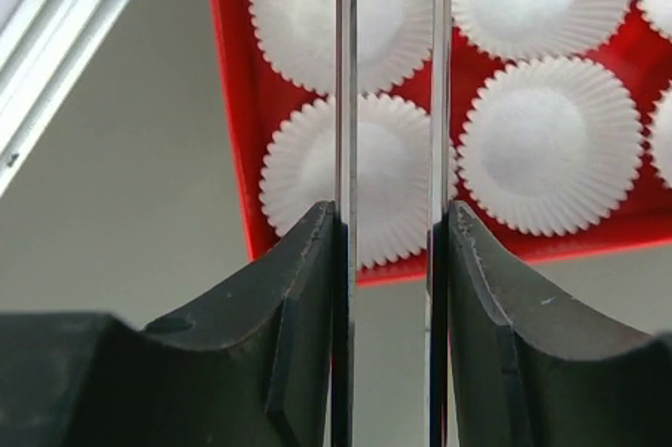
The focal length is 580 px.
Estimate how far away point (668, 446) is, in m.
0.031
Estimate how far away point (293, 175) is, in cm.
24.8
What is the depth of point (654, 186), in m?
0.256
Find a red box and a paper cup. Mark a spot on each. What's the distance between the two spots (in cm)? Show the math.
Red box: at (648, 63), depth ≈ 26.1 cm
Paper cup: at (549, 155), depth ≈ 25.8 cm
Offset in the image plane ≈ 6.2 cm
Depth offset = 26.1 − 25.8 = 0.3 cm
Distance = √(offset in the image plane² + depth offset²) = √(6.2² + 0.3²) = 6.2 cm
